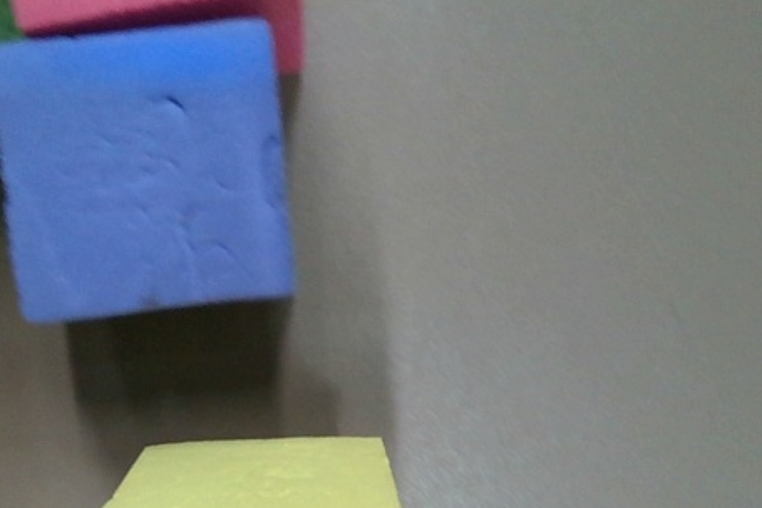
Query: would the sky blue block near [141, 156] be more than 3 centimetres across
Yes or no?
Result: Yes
